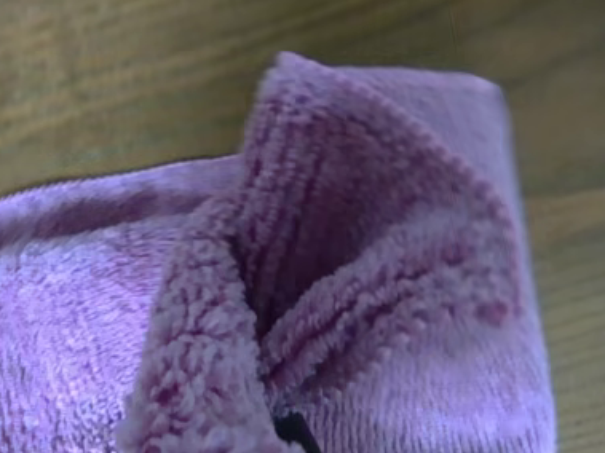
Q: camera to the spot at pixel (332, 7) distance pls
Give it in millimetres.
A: 152 millimetres from the camera.
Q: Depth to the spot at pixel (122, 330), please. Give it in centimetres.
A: It's about 14.5 centimetres away.
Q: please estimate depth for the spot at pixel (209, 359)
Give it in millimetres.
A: It's about 93 millimetres away.
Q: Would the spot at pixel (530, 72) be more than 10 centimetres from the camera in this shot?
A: yes
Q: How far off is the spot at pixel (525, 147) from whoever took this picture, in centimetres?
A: It's about 15.5 centimetres away.
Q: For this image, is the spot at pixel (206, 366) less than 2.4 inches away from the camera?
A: no
